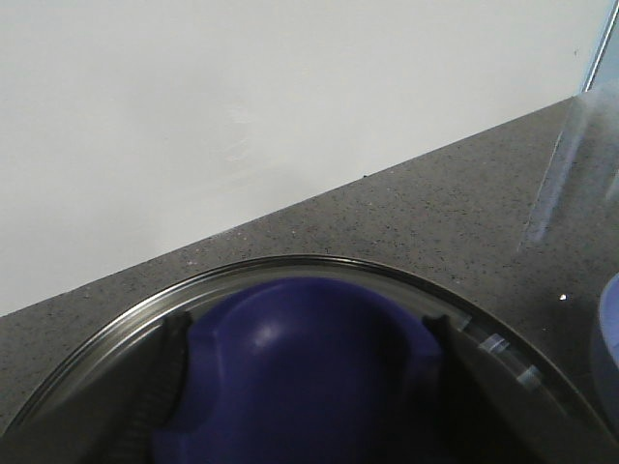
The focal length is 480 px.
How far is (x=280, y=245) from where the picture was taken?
1.355 ft

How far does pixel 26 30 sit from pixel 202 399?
25.1 cm

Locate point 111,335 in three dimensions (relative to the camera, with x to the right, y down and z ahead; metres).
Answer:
(-0.067, 0.042, 0.162)

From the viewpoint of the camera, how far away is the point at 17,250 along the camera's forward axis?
326 mm

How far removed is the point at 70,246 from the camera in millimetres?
346

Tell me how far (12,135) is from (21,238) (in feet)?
0.25

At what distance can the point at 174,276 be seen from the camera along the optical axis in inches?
15.02

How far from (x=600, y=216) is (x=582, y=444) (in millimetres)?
454

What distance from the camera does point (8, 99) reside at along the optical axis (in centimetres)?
27.3

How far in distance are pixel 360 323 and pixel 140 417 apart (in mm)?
50

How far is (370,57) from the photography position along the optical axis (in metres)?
0.41

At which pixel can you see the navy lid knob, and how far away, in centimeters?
(310,407), 10.3 centimeters

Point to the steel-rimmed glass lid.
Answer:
(290, 263)

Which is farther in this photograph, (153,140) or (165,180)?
(165,180)

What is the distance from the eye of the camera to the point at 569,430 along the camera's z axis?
70 millimetres

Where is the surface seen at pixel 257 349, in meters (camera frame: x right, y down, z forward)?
(-0.012, 0.031, 0.109)

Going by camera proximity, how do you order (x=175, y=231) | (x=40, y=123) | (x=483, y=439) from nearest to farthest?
(x=483, y=439) < (x=40, y=123) < (x=175, y=231)

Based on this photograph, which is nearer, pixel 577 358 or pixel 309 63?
pixel 577 358

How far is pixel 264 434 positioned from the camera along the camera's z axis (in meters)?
0.10
